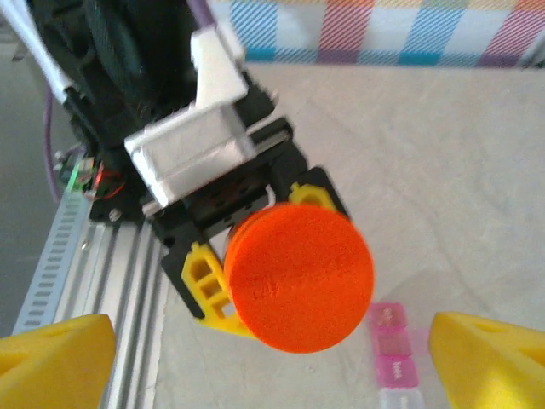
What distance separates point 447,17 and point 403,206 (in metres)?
0.42

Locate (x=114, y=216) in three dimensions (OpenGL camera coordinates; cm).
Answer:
(-20.0, -1.5, -43.3)

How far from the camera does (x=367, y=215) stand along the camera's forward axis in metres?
0.46

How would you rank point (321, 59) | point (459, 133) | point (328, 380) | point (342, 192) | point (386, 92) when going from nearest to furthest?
point (328, 380), point (342, 192), point (459, 133), point (386, 92), point (321, 59)

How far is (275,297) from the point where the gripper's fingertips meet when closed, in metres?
0.02

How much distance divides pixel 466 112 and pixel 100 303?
63.5 cm

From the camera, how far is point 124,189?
455 millimetres

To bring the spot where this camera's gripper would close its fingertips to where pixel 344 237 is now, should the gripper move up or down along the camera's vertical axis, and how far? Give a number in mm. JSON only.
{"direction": "up", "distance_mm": 25}

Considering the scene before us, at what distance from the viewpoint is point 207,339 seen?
37.2 centimetres

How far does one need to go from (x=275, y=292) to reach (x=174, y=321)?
31.1 cm

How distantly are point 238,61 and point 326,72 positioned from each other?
0.54m

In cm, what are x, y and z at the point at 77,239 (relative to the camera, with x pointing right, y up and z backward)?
(-24.7, -4.4, -42.9)

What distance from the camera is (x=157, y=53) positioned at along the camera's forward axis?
180 mm

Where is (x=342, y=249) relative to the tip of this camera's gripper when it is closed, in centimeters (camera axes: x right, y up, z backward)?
(2.3, 2.1, -1.7)

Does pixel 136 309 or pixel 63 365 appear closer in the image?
pixel 63 365

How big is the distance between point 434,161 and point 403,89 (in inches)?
6.49

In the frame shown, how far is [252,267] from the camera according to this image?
10.8cm

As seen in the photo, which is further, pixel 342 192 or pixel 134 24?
pixel 342 192

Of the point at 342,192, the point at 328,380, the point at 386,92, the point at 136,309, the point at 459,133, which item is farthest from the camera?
the point at 386,92

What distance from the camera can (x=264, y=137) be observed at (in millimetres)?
192

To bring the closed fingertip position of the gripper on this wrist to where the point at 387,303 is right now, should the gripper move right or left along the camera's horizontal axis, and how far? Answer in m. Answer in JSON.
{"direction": "right", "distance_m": 0.133}

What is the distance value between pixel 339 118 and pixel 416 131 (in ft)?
0.42

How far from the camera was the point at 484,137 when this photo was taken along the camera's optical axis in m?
0.55

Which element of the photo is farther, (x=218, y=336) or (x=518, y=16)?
(x=518, y=16)

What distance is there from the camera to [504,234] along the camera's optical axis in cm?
45.4

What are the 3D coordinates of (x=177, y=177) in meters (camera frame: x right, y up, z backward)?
(-0.032, 0.010, -0.118)

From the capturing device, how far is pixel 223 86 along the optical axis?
0.13 meters
